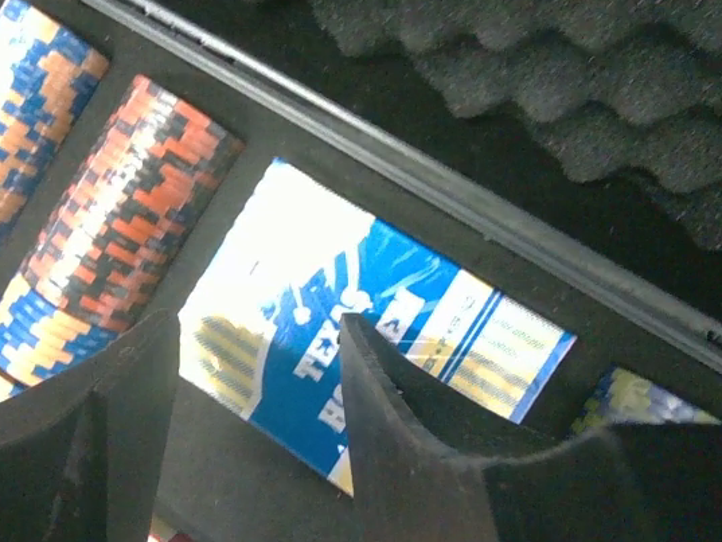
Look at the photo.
(1) How far must the arm move sideways so the gripper is aligned with the lid foam at (558,51)?
Solution: Right: 66 millimeters.
(2) The blue deck at (416,277) within 100 millimeters of the fingers' ends?
Solution: Yes.
(3) would 20 millimeters of forward travel leave the gripper short of the lid foam at (558,51)
Solution: Yes.
